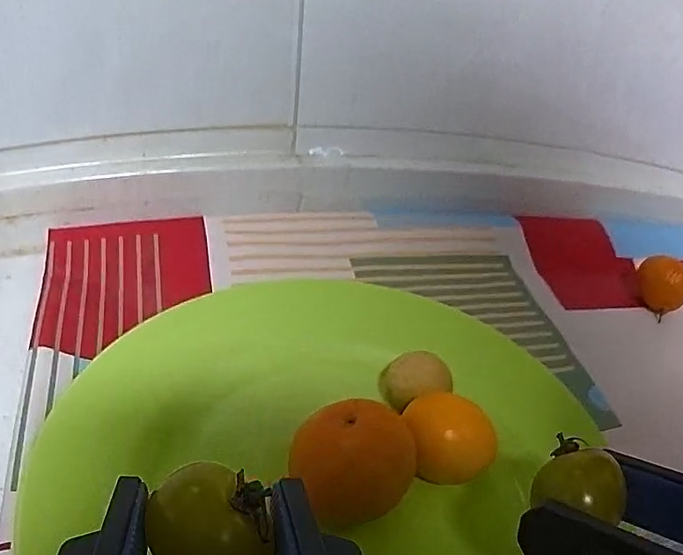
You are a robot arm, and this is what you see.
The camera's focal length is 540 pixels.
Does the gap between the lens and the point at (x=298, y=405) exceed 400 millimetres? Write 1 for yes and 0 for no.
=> 0
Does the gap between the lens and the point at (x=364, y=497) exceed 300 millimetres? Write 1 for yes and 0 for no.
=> 0
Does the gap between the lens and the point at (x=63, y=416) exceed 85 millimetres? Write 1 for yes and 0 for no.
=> 1
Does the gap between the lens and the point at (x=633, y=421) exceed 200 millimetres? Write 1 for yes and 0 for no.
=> 1
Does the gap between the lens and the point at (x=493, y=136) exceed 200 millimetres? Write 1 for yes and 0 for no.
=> 1
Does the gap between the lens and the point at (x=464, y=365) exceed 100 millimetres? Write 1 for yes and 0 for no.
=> 1
